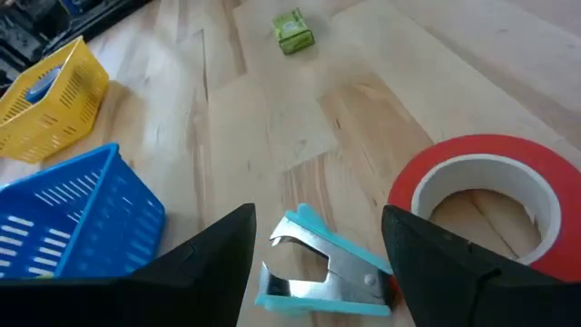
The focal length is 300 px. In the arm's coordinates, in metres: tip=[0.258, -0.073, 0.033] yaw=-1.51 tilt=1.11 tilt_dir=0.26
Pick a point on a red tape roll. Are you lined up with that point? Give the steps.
Red tape roll: at (480, 196)
Going straight down, the gripper lands at: (340, 251)
Offset right in the picture ≈ 0.066 m
Offset up in the picture ≈ 0.022 m
Picture right, in the arm's axes = (cos(yaw), sin(yaw)) = (cos(-1.51), sin(-1.51)) = (0.061, -0.998)
Picture up, in the arm's axes = (-sin(yaw), cos(yaw)) = (0.998, 0.061)
Move = offset right × picture right + offset up × picture up = 0.066 × (0.061, -0.998) + 0.022 × (0.998, 0.061) = (0.026, -0.065) m
New position = tip + move = (0.258, -0.073) + (0.026, -0.065) = (0.284, -0.138) m
Length of the move = √(0.026² + (-0.065)²) = 0.070 m
Lined up (within 0.02 m)? 0.070 ≥ 0.02, so no
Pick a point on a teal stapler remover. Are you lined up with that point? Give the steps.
Teal stapler remover: at (354, 278)
Going straight down, the gripper lands at: (340, 251)
Offset right in the picture ≈ 0.003 m
Offset up in the picture ≈ -0.010 m
Picture right, in the arm's axes = (cos(yaw), sin(yaw)) = (cos(-1.51), sin(-1.51)) = (0.061, -0.998)
Picture up, in the arm's axes = (-sin(yaw), cos(yaw)) = (0.998, 0.061)
Move = offset right × picture right + offset up × picture up = 0.003 × (0.061, -0.998) + (-0.010) × (0.998, 0.061) = (-0.010, -0.004) m
New position = tip + move = (0.258, -0.073) + (-0.010, -0.004) = (0.248, -0.077) m
Length of the move = √((-0.010)² + (-0.004)²) = 0.011 m
Lined up (within 0.02 m)? 0.011 < 0.02, so yes
